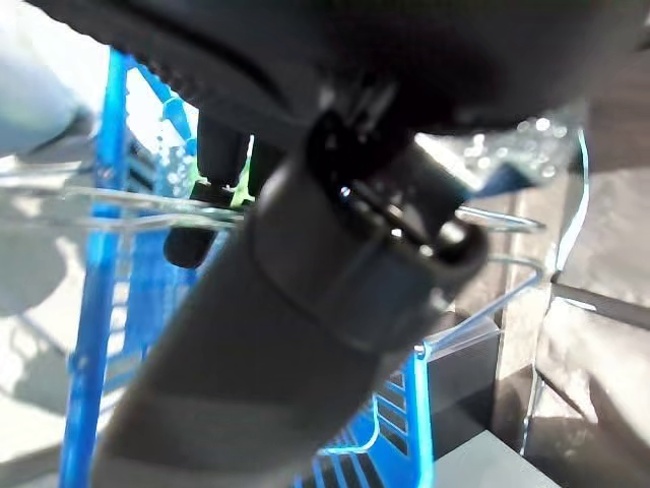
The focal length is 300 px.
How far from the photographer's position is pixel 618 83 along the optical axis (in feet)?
1.831

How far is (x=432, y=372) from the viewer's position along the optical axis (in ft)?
2.047

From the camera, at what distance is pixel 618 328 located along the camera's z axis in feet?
2.281

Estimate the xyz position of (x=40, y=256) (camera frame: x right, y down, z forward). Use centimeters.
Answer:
(-36.1, -0.8, 38.2)

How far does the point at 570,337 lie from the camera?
755mm

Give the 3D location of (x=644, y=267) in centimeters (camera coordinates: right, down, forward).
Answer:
(66.7, 0.9, 61.4)

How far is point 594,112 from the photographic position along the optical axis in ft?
2.019

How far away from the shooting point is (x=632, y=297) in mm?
623

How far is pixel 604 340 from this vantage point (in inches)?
28.00

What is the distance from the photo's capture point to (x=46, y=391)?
0.420 m
